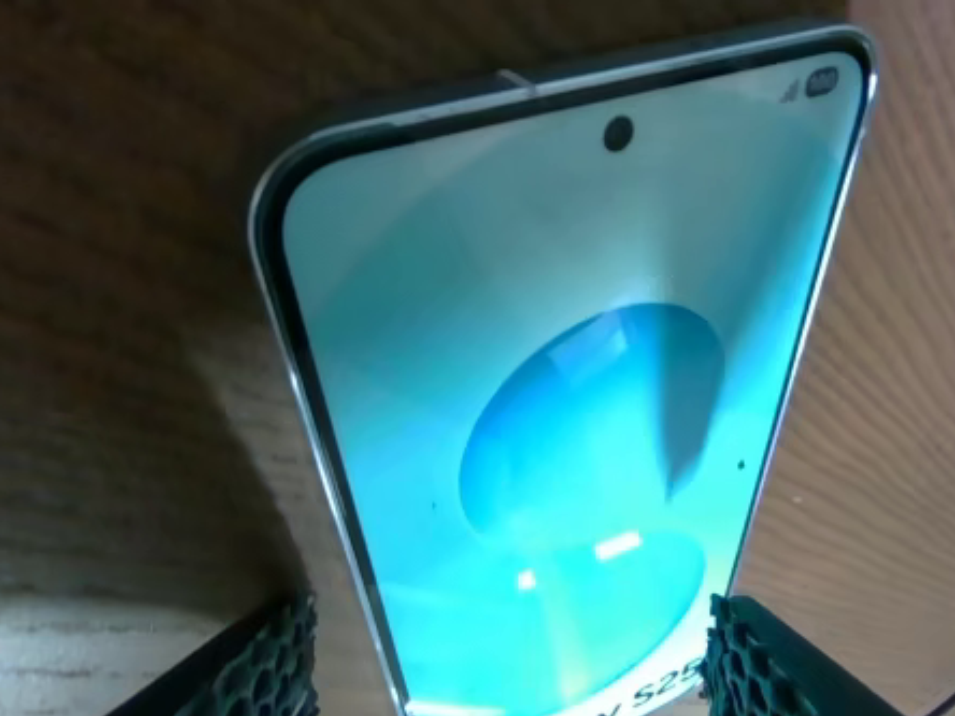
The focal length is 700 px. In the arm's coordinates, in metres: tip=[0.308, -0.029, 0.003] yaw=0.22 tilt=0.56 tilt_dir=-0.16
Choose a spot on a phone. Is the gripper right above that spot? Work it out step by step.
Phone: at (540, 239)
Spot straight below the gripper: (475, 598)
Error right in the picture: about 0.008 m
Error up in the picture: about 0.054 m
Picture right, in the arm's axes = (cos(yaw), sin(yaw)) = (cos(0.22), sin(0.22)) = (0.976, 0.218)
Picture up, in the arm's axes = (-sin(yaw), cos(yaw)) = (-0.218, 0.976)
Move = error right * picture right + error up * picture up = 0.008 * (0.976, 0.218) + 0.054 * (-0.218, 0.976) = (-0.004, 0.054) m
Goal = tip + move = (0.308, -0.029) + (-0.004, 0.054) = (0.304, 0.025) m
Length of the move = sqrt((-0.004)^2 + 0.054^2) = 0.054 m
Lined up (within 0.02 m)? 0.054 >= 0.02, so no
